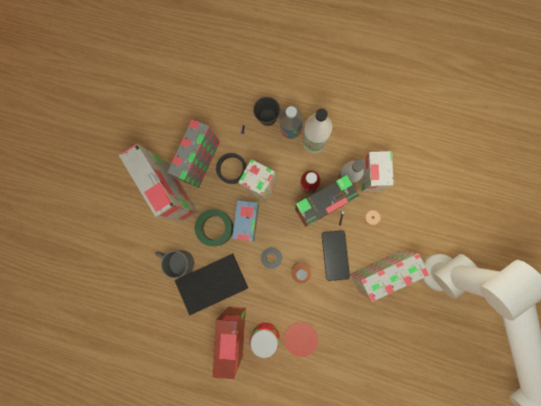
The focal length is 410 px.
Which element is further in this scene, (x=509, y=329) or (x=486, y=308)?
(x=486, y=308)

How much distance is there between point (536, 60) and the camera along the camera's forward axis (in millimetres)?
1312

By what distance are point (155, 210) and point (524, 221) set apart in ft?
3.613

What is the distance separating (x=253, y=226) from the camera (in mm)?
1235

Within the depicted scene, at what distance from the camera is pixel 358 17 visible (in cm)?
135.2

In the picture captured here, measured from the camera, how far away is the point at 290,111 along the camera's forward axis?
3.774ft

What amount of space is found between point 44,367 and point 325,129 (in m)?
1.147

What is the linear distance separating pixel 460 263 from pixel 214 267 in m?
0.704

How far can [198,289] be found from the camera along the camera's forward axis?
1277mm

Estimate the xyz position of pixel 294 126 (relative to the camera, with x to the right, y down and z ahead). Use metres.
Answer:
(0.070, -0.225, 1.195)

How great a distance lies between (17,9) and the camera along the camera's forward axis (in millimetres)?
1413

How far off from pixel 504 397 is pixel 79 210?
4.727 feet

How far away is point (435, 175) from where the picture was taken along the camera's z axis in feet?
4.251

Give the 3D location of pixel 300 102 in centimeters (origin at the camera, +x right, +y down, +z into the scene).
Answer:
(9.9, -32.9, 133.7)

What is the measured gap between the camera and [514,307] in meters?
0.800

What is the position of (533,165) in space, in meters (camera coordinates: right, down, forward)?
(0.818, -0.119, 1.285)

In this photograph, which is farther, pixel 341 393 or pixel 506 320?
pixel 341 393

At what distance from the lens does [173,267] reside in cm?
130.6

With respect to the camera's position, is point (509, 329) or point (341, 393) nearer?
point (509, 329)

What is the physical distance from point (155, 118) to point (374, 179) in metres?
0.740

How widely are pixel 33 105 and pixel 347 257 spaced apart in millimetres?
1168
